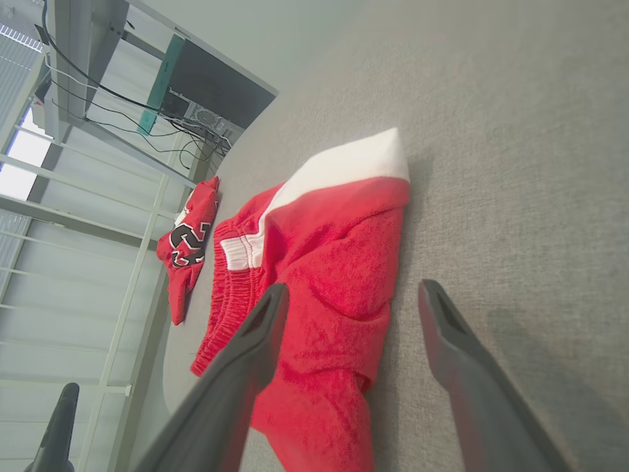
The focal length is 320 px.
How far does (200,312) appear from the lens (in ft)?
1.34

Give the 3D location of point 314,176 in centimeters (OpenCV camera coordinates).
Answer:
(0.1, -3.2, 17.3)

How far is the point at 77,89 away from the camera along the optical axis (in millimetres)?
1052

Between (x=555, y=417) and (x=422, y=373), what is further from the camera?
(x=422, y=373)

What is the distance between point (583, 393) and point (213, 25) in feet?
2.86

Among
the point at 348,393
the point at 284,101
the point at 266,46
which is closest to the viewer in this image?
the point at 348,393

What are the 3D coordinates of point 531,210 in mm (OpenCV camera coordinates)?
(79, -9, 111)

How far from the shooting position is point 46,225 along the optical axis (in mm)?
1557

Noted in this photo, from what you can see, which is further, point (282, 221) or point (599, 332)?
point (282, 221)

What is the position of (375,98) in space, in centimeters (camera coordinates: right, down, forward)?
(4.3, -9.7, 22.5)

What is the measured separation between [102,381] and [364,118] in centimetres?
185.2

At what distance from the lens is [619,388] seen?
0.08m

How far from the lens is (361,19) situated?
0.30 meters

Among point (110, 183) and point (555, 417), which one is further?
point (110, 183)

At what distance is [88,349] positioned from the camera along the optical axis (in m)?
1.58

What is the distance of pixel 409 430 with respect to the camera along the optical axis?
0.425 feet

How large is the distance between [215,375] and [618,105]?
146 millimetres

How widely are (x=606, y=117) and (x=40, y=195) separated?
1.98 metres

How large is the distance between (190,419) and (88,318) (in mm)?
1877

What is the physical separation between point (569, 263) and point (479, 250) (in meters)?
0.03

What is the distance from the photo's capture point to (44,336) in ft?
4.94

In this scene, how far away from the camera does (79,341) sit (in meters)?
1.57

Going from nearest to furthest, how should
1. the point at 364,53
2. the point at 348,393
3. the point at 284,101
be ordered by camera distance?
the point at 348,393 < the point at 364,53 < the point at 284,101
